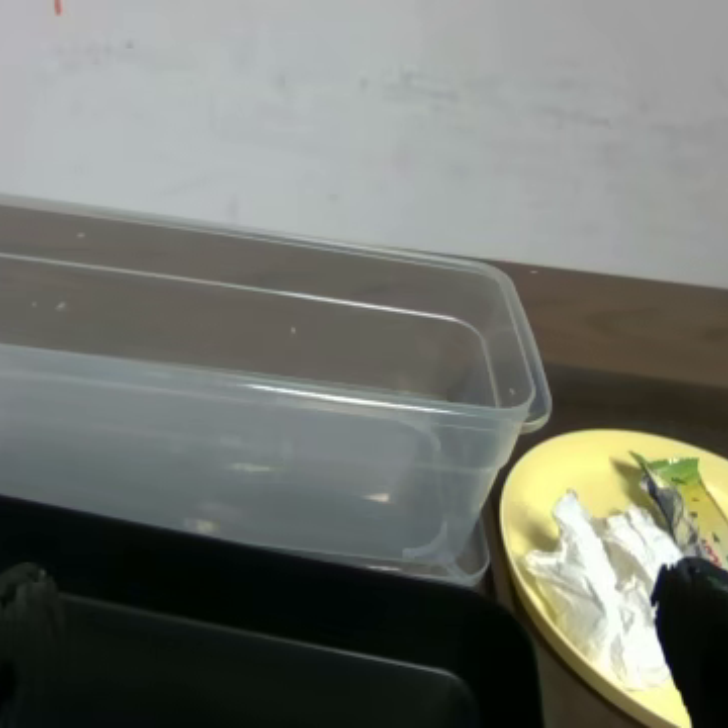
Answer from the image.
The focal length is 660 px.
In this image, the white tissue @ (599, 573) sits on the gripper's right.
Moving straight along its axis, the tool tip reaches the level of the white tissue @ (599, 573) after 13.9 cm.
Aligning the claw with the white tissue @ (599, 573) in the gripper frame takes 10.4 cm right and 12.9 cm down.
